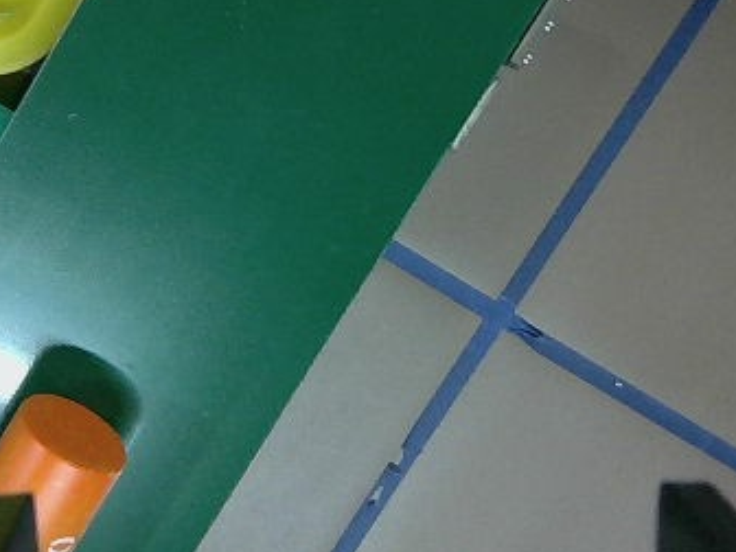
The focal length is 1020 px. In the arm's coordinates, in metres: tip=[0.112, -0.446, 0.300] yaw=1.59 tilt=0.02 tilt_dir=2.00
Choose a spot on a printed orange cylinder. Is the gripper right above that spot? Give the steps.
Printed orange cylinder: at (58, 452)
Spot straight below the gripper: (289, 230)
Gap right in the picture ≈ -0.087 m
Gap up in the picture ≈ -0.075 m
Picture right, in the arm's axes = (cos(yaw), sin(yaw)) = (cos(1.59), sin(1.59)) = (-0.019, 1.000)
Picture up, in the arm's axes = (-sin(yaw), cos(yaw)) = (-1.000, -0.019)
Move = gap right × picture right + gap up × picture up = -0.087 × (-0.019, 1.000) + (-0.075) × (-1.000, -0.019) = (0.077, -0.086) m
Target = tip + move = (0.112, -0.446) + (0.077, -0.086) = (0.189, -0.532) m
Distance to move = √(0.077² + (-0.086)²) = 0.115 m
Lined up (within 0.02 m)? 0.115 ≥ 0.02, so no
